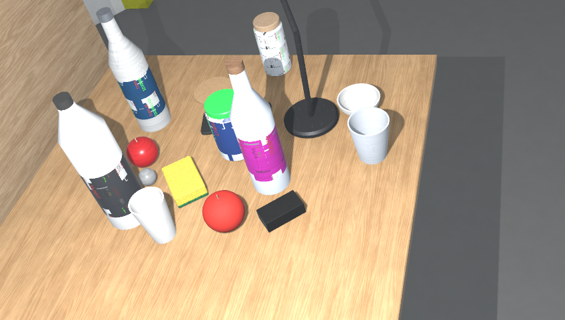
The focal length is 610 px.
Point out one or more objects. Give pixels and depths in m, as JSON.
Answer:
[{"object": "bottle", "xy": [256, 133], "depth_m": 1.070}, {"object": "sponge", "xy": [184, 181], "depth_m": 1.219}, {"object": "block", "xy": [281, 211], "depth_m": 1.119}, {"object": "jar", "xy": [272, 44], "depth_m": 1.370}]

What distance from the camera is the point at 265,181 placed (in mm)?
1161

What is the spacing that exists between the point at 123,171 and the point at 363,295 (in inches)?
19.27

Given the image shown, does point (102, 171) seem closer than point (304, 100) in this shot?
Yes

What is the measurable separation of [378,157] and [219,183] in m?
0.326

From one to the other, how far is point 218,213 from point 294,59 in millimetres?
530

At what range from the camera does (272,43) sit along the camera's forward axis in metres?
1.368

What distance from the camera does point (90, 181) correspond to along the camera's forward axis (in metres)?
1.100

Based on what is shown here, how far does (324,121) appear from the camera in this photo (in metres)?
1.277

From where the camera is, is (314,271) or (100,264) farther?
(100,264)

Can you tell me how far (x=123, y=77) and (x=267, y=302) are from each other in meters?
0.578

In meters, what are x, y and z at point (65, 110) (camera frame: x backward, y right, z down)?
(-1.015, -0.363, -0.083)

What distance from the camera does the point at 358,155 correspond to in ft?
3.930

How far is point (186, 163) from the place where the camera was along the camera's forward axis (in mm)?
1255

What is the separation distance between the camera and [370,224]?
1.093 metres

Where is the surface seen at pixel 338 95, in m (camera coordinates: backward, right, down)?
(-1.299, 0.121, -0.138)

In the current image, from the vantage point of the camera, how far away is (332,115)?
4.217ft

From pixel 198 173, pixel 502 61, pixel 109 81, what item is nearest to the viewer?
pixel 198 173
